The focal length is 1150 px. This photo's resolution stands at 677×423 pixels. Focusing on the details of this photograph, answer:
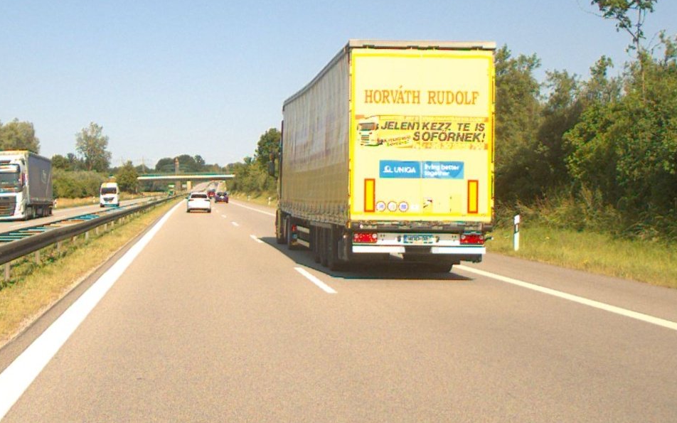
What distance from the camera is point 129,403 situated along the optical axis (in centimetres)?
830

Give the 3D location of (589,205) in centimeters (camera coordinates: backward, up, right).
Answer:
(-3580, 18, 755)

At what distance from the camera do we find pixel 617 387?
9575 millimetres

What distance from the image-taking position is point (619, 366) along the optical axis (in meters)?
10.7

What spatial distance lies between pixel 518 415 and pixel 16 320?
23.6 ft

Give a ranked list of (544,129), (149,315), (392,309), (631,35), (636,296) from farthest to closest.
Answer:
1. (544,129)
2. (631,35)
3. (636,296)
4. (392,309)
5. (149,315)

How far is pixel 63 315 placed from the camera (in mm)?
13961

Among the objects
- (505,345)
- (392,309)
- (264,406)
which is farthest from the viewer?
(392,309)

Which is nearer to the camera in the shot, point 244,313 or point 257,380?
point 257,380

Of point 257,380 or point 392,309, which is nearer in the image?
point 257,380

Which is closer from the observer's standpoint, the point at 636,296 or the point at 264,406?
the point at 264,406

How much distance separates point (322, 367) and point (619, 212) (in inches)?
965

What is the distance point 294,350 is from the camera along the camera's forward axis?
11.3 metres

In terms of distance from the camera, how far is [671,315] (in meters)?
15.5

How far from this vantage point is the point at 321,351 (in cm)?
1125

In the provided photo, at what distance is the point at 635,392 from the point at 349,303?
23.3ft

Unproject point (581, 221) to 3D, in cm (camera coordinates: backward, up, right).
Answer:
(-3621, -28, 738)

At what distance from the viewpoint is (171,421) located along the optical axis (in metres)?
7.65

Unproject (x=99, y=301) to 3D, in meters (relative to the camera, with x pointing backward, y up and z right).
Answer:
(-15.96, -1.21, -3.36)

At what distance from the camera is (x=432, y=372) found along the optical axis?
10.0 metres

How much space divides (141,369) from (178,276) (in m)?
11.0

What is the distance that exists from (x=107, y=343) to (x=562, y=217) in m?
28.3

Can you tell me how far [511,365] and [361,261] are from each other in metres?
9.08
